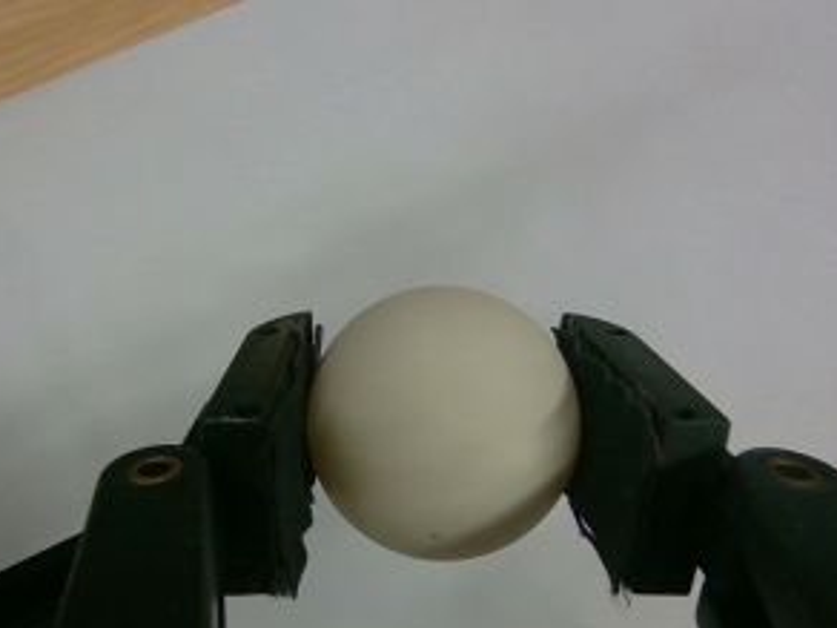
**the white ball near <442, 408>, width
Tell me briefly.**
The white ball near <442, 408> is roughly 3.8 centimeters across.

